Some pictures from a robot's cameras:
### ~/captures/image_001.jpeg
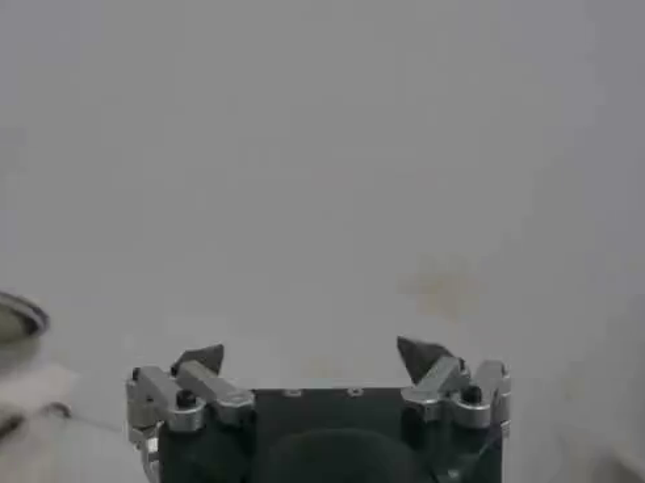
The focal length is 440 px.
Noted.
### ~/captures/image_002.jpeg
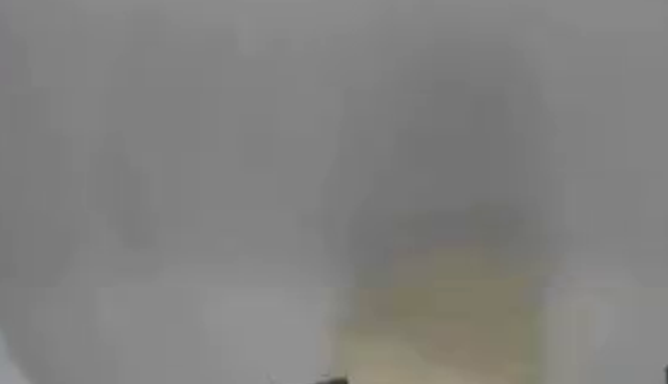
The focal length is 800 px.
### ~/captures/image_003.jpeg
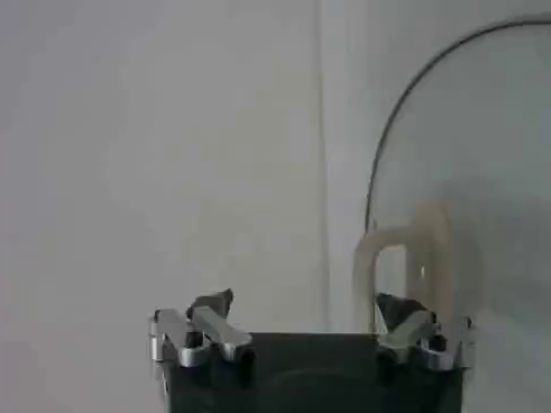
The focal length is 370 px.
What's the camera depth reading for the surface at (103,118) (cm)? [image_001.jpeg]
64.5

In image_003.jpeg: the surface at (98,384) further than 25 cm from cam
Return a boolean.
True

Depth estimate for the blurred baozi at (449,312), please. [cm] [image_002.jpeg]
30.7

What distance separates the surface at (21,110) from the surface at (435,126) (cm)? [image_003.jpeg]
44.4

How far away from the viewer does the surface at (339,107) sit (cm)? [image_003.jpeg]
41.7

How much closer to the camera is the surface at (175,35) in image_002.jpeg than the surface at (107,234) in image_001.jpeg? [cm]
35.3

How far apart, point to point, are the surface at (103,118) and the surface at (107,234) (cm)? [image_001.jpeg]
17.6

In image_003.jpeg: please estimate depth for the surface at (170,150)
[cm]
45.9

